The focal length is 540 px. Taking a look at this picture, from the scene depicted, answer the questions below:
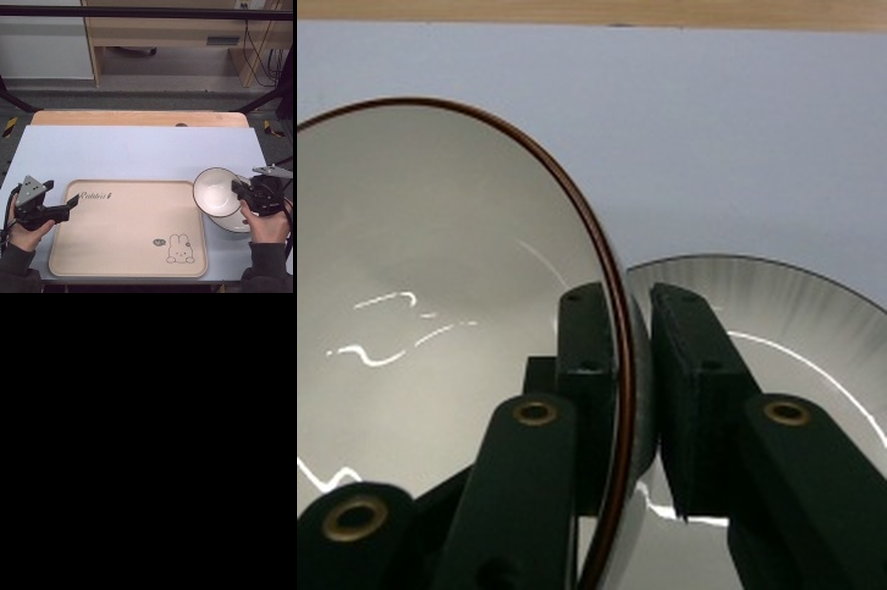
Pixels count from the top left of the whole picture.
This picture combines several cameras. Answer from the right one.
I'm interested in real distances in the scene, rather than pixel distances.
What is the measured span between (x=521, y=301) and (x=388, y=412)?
0.184 feet

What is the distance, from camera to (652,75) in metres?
0.351

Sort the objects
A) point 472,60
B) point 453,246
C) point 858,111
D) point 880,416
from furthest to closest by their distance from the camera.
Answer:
point 472,60 → point 858,111 → point 880,416 → point 453,246

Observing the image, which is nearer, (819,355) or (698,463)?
(698,463)

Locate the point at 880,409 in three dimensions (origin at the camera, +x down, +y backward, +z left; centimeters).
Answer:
(4.4, -20.7, -11.1)

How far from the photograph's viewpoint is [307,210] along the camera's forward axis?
14.9 centimetres

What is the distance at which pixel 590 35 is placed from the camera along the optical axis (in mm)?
384

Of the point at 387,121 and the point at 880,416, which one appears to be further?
the point at 880,416

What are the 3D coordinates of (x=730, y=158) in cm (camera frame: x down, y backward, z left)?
(-7.6, -30.1, -7.8)

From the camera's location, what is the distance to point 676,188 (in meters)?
0.293

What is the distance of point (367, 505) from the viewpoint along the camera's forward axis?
56 mm

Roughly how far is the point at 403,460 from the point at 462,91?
0.917 ft

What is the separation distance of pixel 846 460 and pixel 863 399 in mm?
172

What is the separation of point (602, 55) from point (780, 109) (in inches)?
5.06

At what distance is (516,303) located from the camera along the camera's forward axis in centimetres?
15.7

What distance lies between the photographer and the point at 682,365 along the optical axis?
0.079m

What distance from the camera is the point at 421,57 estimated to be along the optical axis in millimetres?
395

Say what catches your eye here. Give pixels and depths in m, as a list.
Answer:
- white mat (802, 136): 0.304 m
- plate (851, 358): 0.216 m
- white bowl (357, 358): 0.166 m
